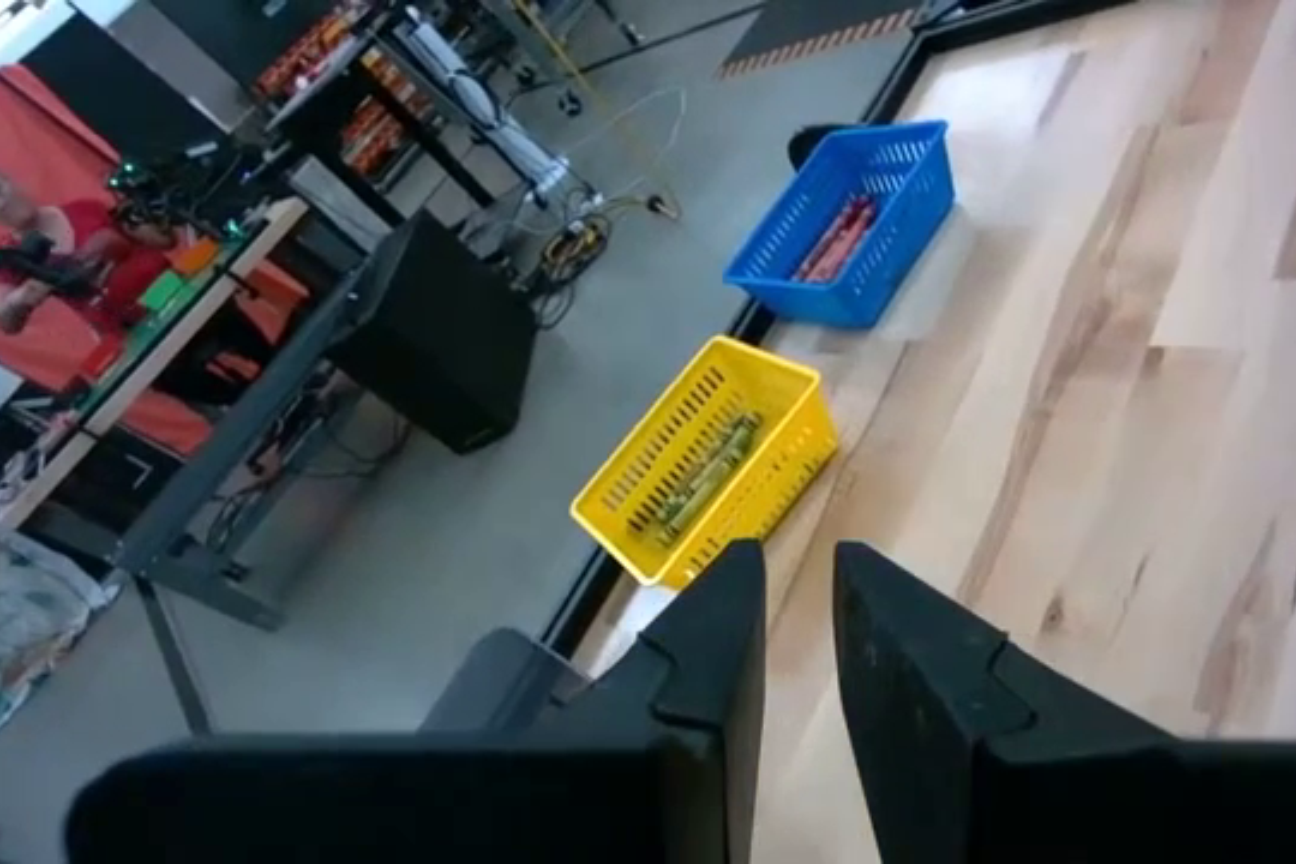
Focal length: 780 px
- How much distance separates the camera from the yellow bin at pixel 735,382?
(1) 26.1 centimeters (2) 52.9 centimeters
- 2
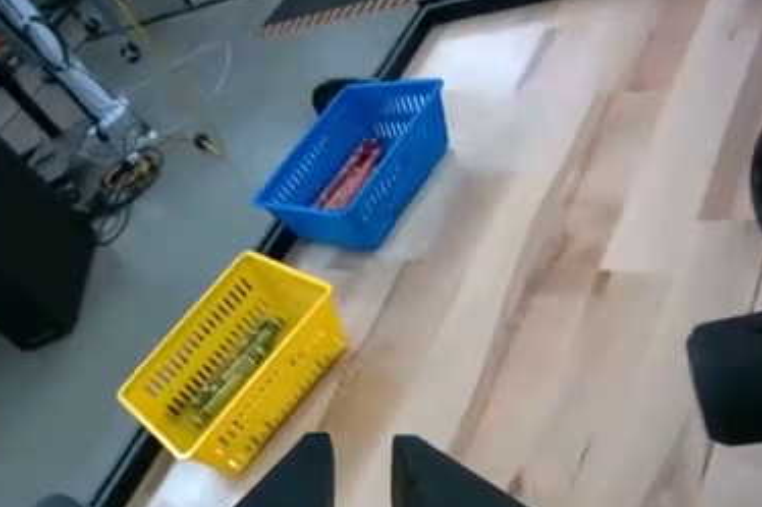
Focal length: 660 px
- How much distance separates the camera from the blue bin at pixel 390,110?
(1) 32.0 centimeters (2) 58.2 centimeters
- 2
